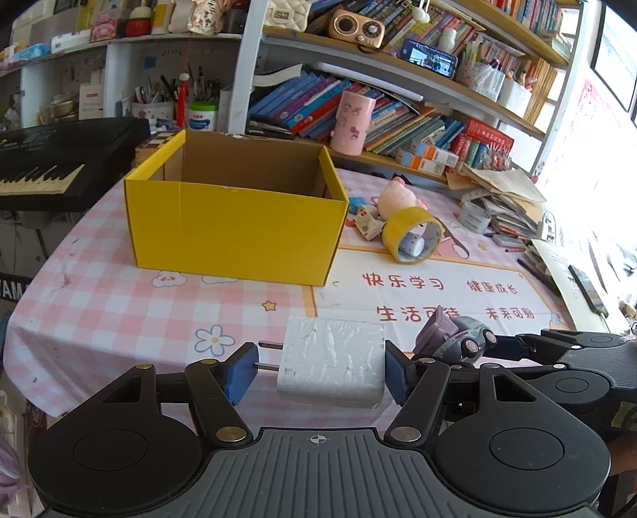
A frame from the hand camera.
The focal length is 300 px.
the pink checked tablecloth at x=99, y=287 → the spot at pixel x=479, y=217 length - 73.4 cm
estimated depth of the bookshelf at x=398, y=119 - 74.2 cm
Euclidean distance the bookshelf at x=398, y=119 to the spot at pixel x=189, y=63 - 67.4 cm
the spot at pixel x=170, y=215 vs the spot at pixel x=541, y=349 depth delta - 10.7 cm
